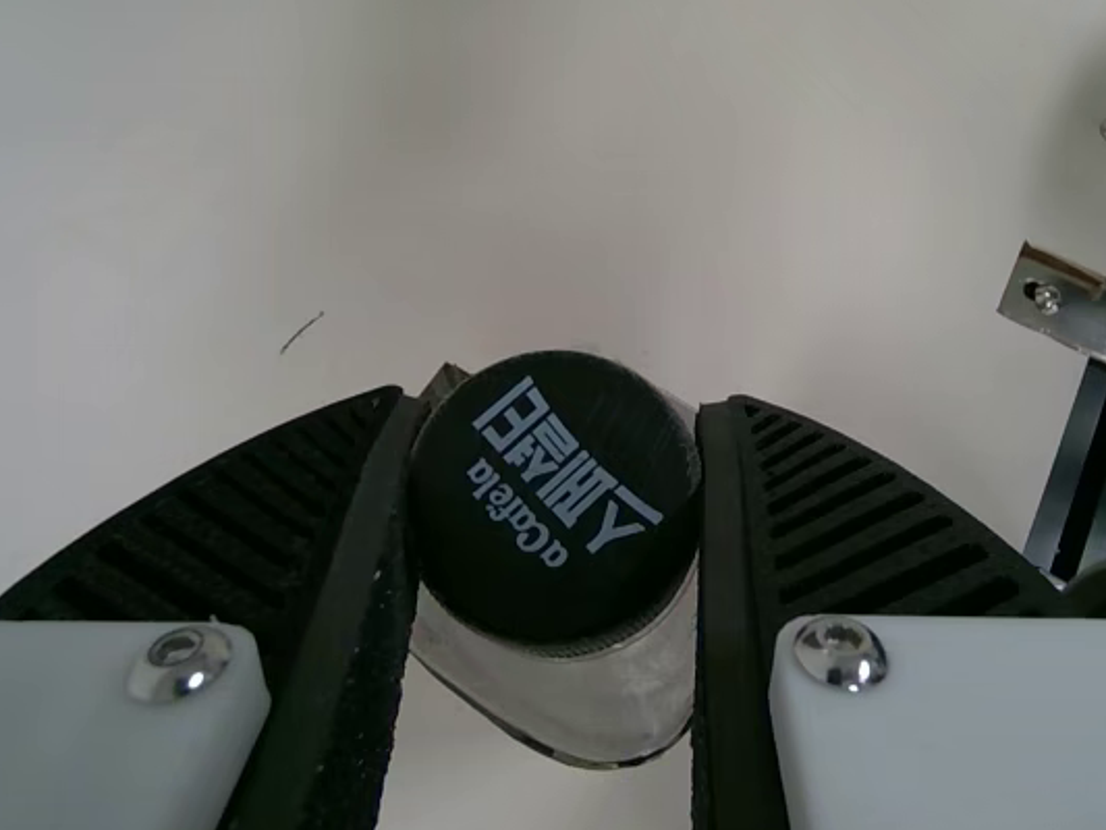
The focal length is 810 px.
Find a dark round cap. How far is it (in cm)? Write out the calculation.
Location: (553, 476)
Edge pixels: (554, 351), (554, 644)
Size in the image = 644 − 351 = 293 px
Actual size ≈ 3.9 cm
Distance = focal length × actual size / size in the image = 810 × 3.9 / 293 = 10.8 cm
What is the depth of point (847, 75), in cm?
37.8
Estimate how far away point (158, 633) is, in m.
0.07
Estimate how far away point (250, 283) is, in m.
0.33
